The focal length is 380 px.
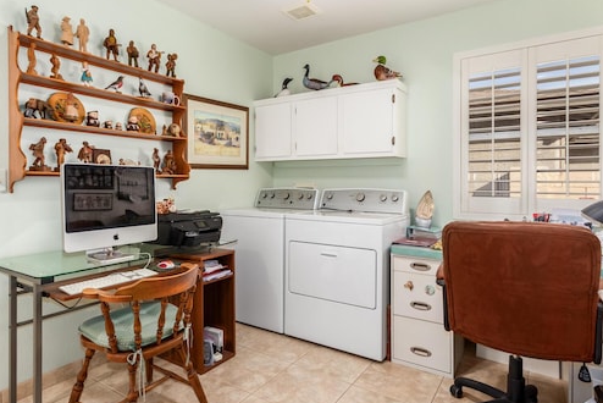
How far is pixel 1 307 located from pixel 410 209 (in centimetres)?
277

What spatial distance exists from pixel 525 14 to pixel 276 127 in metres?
2.03

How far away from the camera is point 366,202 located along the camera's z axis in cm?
315

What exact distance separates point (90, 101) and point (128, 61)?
39 cm

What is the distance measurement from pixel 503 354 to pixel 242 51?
315 centimetres

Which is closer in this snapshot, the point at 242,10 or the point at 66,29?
the point at 66,29

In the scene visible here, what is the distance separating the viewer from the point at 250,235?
303cm

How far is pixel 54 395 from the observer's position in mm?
2060

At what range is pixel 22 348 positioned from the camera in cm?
200

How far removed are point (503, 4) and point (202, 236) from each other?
2.63m

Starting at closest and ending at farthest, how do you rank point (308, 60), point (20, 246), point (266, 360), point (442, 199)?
1. point (20, 246)
2. point (266, 360)
3. point (442, 199)
4. point (308, 60)

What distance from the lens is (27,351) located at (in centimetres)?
202

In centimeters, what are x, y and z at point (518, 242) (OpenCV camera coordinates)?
(86, 16, 159)

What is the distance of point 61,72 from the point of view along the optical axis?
83.9 inches

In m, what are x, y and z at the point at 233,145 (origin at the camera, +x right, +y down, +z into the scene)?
(-0.62, -0.50, 3.40)

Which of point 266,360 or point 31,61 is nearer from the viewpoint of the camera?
point 31,61

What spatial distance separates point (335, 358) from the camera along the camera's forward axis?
2611mm

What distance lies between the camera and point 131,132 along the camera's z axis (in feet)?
7.93

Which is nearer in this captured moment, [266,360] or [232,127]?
[266,360]

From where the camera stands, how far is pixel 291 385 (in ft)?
7.36

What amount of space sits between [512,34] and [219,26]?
221cm

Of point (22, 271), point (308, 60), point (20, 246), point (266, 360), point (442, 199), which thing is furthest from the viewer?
point (308, 60)

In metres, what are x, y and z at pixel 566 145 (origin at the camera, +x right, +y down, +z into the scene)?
(1.71, -0.36, 2.58)
